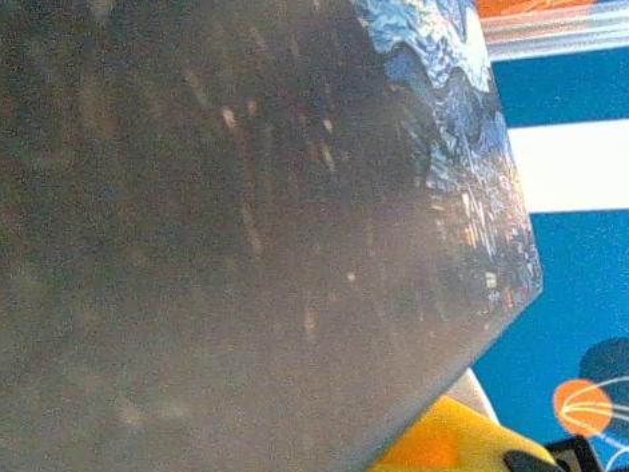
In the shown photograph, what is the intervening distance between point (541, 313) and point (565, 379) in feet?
0.251

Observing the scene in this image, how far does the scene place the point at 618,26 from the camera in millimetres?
650

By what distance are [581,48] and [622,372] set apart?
40.1 cm

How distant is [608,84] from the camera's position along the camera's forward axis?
663 mm

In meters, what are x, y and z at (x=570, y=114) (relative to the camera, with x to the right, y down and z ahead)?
(0.327, -0.155, 0.666)

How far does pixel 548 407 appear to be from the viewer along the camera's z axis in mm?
621

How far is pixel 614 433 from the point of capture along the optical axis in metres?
0.604

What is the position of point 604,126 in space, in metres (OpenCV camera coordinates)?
(0.363, -0.137, 0.656)

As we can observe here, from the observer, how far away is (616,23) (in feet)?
2.128

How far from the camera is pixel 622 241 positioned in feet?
2.077

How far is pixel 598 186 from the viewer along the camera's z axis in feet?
2.123

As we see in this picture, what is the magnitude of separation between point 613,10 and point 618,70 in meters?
0.075

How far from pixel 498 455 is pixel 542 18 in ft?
2.363

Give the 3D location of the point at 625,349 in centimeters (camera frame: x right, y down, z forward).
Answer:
(35.5, 12.9, 61.5)

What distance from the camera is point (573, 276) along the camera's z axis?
2.092 feet

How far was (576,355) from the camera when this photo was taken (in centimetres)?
62.4
